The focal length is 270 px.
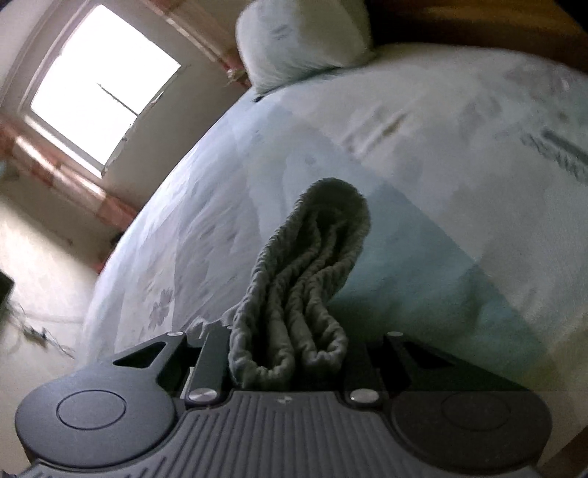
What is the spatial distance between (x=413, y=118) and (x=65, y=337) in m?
2.601

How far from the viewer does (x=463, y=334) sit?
0.156 meters

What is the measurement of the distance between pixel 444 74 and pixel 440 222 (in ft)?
0.920

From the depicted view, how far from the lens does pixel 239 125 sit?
910 millimetres

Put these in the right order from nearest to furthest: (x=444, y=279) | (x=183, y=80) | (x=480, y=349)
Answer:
(x=480, y=349) < (x=444, y=279) < (x=183, y=80)

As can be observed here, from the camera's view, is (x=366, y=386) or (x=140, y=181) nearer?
(x=366, y=386)

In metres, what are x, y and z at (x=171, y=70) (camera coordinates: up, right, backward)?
(1.754, -1.068, -2.022)

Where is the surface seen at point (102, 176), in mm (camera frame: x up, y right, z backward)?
(827, -1949, -2386)

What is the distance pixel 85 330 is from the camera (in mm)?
1180

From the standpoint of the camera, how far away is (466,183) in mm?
208

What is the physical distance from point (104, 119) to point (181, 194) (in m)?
2.225

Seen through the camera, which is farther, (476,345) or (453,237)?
(453,237)

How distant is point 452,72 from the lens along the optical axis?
0.284 m

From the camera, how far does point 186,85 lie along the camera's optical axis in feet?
6.887

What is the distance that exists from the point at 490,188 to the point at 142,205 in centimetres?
306.0

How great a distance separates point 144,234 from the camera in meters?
1.047

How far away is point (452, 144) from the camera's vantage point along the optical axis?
23.7cm
